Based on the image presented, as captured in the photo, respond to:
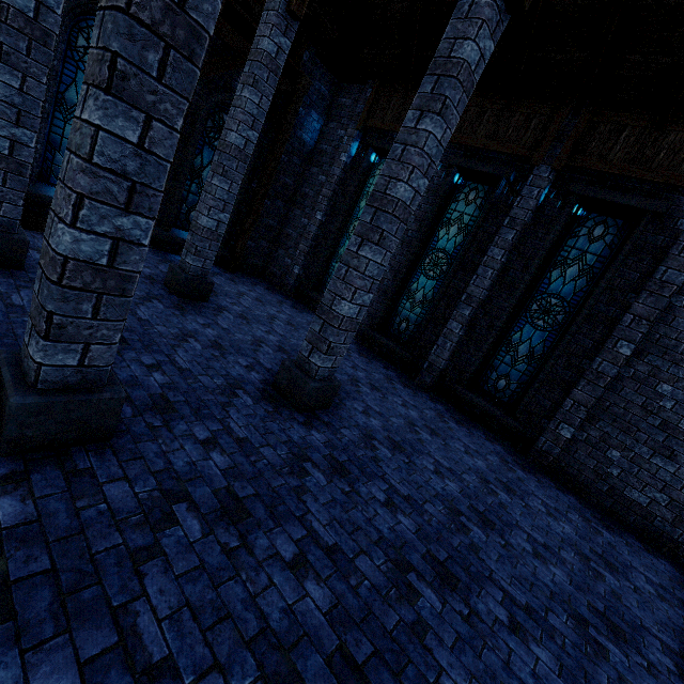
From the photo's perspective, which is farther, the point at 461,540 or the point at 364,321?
the point at 364,321

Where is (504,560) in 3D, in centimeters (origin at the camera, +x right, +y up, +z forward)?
(186, -250, 391)

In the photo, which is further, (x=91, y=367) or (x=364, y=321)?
(x=364, y=321)

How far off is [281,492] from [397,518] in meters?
1.34

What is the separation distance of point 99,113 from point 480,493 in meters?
5.91

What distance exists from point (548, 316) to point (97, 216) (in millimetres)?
8349

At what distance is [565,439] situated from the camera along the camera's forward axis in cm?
698

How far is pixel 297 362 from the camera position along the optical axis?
5070mm

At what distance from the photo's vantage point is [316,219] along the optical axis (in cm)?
1145

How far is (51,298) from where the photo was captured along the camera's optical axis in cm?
228

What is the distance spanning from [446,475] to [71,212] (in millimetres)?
5275

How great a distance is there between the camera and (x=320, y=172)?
38.1 feet

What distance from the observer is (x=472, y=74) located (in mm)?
4066

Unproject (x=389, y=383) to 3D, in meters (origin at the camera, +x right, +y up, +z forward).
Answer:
(1.13, -0.98, 8.11)

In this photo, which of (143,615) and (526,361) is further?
(526,361)

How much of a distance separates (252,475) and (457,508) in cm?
277

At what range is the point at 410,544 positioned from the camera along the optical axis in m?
3.48

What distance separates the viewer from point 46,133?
7.54 meters

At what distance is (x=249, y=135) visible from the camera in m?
6.53

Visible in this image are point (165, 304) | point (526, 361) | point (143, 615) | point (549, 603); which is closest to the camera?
point (143, 615)

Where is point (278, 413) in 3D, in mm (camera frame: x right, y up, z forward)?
(-868, -970, 4668)

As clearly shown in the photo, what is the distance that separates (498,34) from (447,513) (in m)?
5.79

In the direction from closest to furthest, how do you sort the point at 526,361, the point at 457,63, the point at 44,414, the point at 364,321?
the point at 44,414 < the point at 457,63 < the point at 526,361 < the point at 364,321
